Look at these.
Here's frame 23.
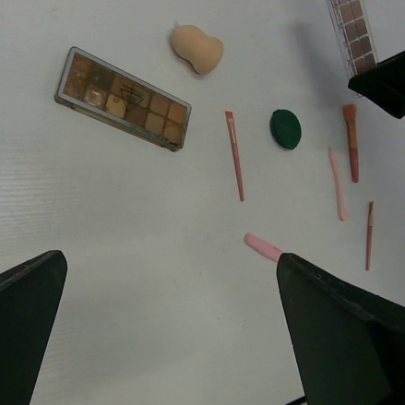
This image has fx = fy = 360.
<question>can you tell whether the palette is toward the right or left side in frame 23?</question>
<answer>Left</answer>
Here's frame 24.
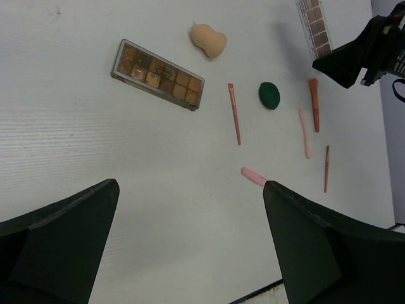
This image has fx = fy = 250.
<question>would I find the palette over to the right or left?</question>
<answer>Left</answer>
